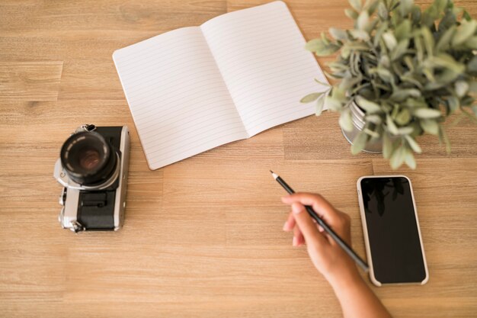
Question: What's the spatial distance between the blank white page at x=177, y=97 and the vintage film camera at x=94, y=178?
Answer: approximately 19.1 centimeters

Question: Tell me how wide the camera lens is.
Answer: approximately 6.5 centimeters

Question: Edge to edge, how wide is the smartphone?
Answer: approximately 7.4 centimeters

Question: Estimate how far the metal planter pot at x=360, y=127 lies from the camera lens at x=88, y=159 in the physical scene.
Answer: approximately 35.3 centimeters

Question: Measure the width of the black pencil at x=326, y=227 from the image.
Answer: approximately 0.6 centimeters

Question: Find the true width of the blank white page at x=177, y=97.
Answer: approximately 14.1 centimeters

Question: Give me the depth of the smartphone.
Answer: approximately 75.7 centimeters

